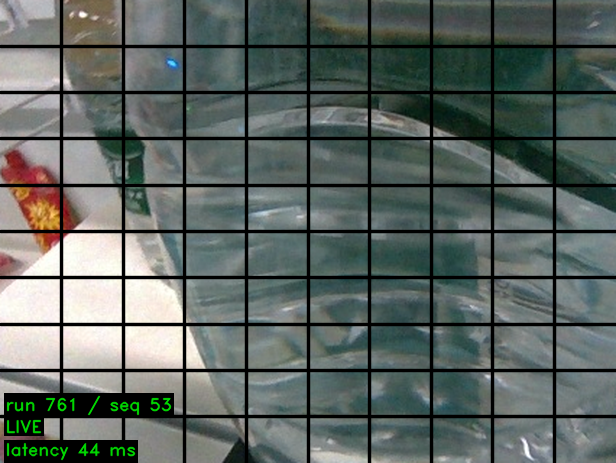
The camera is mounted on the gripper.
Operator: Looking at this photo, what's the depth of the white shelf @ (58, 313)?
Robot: 38.8 centimeters
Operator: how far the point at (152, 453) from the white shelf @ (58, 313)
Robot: 13.7 centimeters
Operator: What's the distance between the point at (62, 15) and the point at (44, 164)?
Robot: 52.0 centimeters
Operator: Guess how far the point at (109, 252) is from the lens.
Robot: 43.4 centimeters
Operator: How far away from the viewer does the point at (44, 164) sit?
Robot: 75.9 centimeters
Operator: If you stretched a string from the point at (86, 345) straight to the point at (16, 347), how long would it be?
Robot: 4.5 centimeters
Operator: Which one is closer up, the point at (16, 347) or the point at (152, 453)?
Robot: the point at (152, 453)
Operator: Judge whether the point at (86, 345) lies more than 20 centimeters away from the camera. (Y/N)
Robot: Y
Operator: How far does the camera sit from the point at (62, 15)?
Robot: 28.5 centimeters
